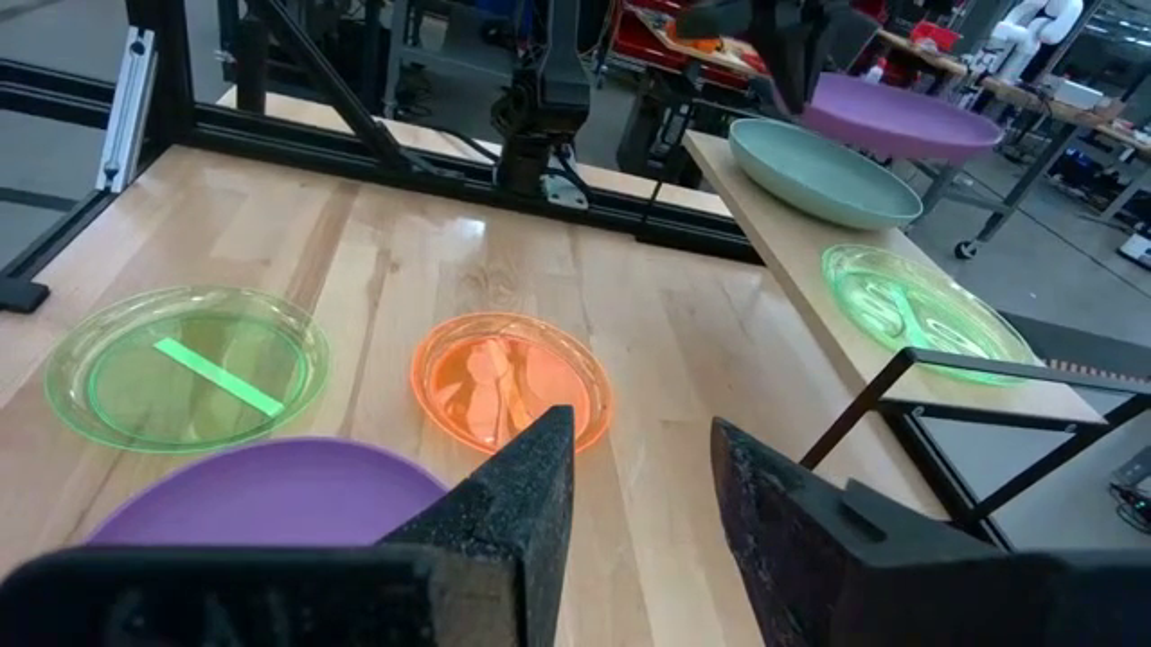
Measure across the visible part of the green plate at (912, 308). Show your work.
Actual size ~ 16.0 cm
Opposite edges: (825, 276), (1035, 354)
Apparent size = sqrt((1035 - 825)**2 + (354 - 276)**2) = 224 px
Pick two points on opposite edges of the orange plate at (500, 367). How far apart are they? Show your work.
Actual size ~ 15.5 cm
Opposite edges: (412, 382), (606, 382)
Apparent size = 606 - 412 = 194 px
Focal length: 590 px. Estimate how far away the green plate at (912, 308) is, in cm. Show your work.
Depth = focal length * actual size / apparent size = 590 * 16.0 / 224 = 42.1 cm
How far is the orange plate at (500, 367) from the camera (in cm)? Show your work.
Depth = focal length * actual size / apparent size = 590 * 15.5 / 194 = 47.1 cm
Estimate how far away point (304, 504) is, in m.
0.321
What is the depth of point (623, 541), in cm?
37.4
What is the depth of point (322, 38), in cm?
257.2
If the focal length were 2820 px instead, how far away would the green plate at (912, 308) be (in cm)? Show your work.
Depth = focal length * actual size / apparent size = 2820 * 16.0 / 224 = 201.4 cm
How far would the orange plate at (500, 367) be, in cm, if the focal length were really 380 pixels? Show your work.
Depth = focal length * actual size / apparent size = 380 * 15.5 / 194 = 30.4 cm
